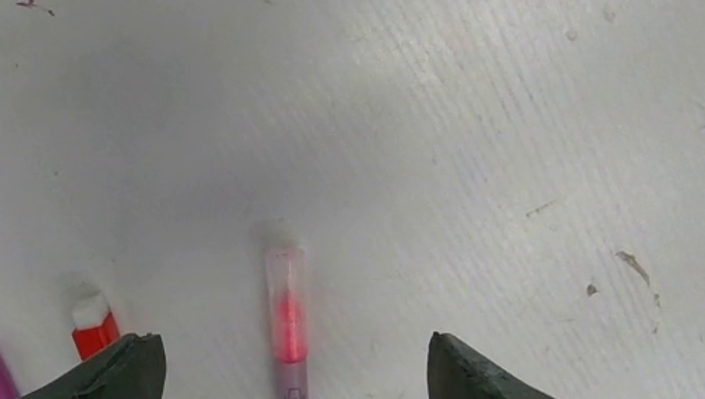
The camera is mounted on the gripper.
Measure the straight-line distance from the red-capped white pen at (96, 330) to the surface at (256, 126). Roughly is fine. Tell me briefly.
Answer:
My estimate is 9 cm.
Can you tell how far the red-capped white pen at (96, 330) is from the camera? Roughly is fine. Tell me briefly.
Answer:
Approximately 21 cm.
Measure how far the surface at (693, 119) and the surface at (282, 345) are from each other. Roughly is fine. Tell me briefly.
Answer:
Around 15 cm, point to point.
